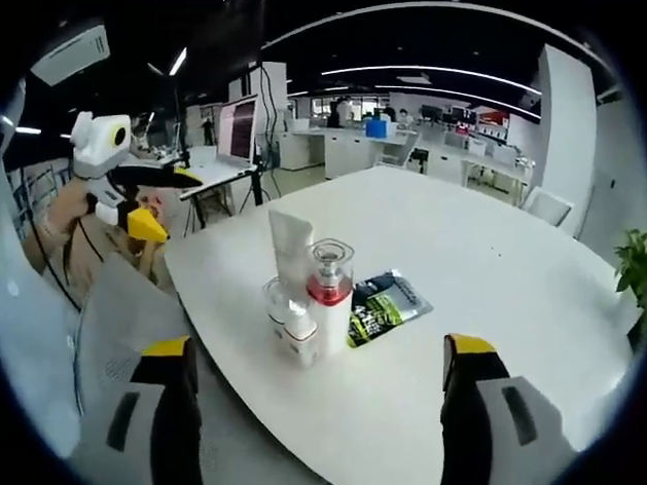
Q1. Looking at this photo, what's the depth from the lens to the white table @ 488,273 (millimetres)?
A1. 376 millimetres

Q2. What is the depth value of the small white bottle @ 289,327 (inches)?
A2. 8 inches

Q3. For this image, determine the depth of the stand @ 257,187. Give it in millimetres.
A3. 831 millimetres

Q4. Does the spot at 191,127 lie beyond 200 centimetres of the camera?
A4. Yes

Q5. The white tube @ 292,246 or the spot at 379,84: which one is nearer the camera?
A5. The white tube @ 292,246

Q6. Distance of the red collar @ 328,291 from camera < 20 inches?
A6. Yes

